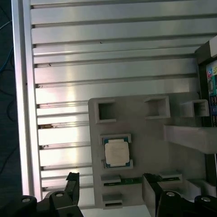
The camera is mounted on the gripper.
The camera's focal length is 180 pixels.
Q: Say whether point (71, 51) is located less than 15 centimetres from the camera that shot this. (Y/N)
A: N
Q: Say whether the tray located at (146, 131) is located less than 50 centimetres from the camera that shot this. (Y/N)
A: Y
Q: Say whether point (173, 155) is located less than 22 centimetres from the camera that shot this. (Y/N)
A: N
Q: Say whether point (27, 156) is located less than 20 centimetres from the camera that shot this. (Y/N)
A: N
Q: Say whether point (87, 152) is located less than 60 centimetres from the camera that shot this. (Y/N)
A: Y
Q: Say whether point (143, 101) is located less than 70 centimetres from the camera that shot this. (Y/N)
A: Y
